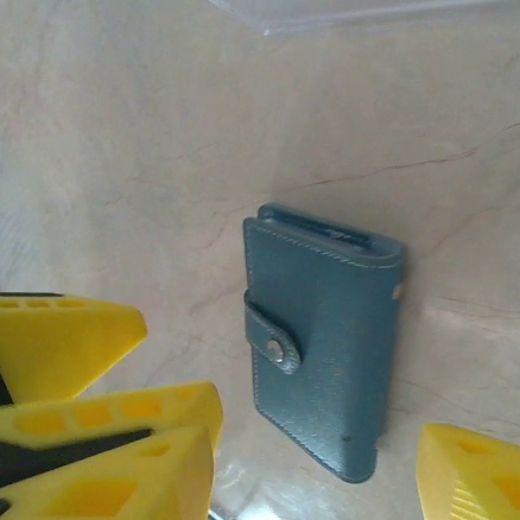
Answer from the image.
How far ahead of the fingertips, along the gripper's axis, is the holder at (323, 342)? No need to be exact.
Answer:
Looks like 8 centimetres.
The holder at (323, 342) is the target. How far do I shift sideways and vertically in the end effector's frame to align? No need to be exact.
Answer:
Move the gripper 1 centimetre right and 3 centimetres down.
